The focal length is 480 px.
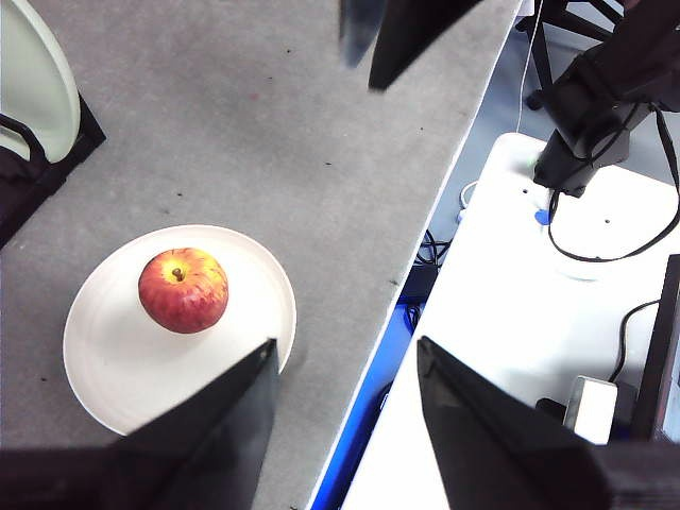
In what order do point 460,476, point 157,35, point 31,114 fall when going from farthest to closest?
point 157,35 → point 31,114 → point 460,476

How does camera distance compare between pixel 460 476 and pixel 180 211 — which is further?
pixel 180 211

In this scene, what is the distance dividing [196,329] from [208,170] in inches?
7.96

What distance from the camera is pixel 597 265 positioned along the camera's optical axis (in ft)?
1.652

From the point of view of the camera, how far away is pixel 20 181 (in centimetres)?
49.8

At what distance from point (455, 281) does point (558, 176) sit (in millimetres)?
155

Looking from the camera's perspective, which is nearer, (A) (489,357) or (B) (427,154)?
(A) (489,357)

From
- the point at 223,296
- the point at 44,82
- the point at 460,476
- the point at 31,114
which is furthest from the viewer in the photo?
the point at 31,114

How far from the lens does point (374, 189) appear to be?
1.738 feet

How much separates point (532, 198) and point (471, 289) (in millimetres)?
138

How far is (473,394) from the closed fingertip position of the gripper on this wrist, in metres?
0.045

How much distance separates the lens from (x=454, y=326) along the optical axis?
18.42 inches

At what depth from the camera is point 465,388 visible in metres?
0.099

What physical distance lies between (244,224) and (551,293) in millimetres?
321

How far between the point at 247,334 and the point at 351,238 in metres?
0.144

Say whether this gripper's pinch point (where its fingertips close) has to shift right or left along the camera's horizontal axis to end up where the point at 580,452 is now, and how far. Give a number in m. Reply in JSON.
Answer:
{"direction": "right", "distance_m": 0.028}

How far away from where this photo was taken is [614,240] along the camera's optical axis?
0.515m

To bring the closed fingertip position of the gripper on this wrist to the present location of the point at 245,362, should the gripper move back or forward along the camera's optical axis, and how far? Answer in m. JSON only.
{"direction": "back", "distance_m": 0.020}

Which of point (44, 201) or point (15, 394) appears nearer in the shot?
point (15, 394)

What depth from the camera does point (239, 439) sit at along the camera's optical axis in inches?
3.81

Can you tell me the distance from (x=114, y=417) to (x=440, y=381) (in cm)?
37.2

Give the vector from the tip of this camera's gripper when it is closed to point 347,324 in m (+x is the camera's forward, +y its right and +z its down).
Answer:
(0.325, 0.000, 0.039)

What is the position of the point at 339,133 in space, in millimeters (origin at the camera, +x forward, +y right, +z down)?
(565, -10, -144)

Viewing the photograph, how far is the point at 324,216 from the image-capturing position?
0.512 m

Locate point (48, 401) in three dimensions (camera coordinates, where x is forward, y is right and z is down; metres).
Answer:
(0.415, -0.257, 0.125)

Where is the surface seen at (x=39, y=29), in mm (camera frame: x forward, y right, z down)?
(400, -256, -188)

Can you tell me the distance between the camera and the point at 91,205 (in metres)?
0.506
